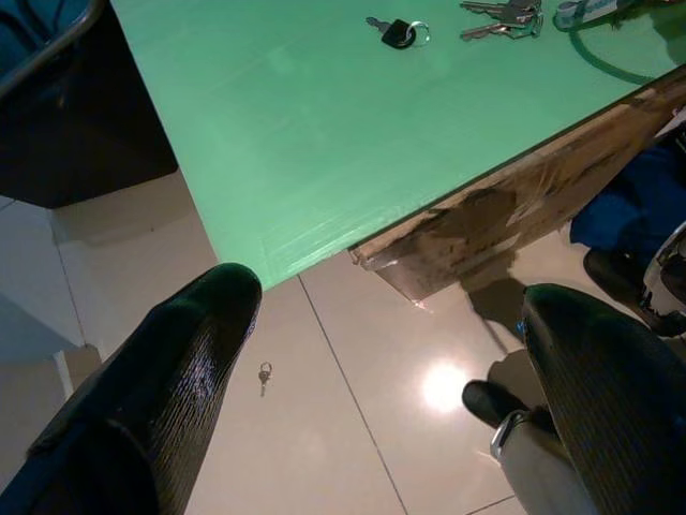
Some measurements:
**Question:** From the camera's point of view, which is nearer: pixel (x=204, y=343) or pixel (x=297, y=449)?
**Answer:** Looks like pixel (x=204, y=343).

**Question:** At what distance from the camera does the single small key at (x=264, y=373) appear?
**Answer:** Roughly 32.7 inches from the viewpoint.

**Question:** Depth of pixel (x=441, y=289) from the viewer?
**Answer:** It's roughly 29.7 inches from the lens.

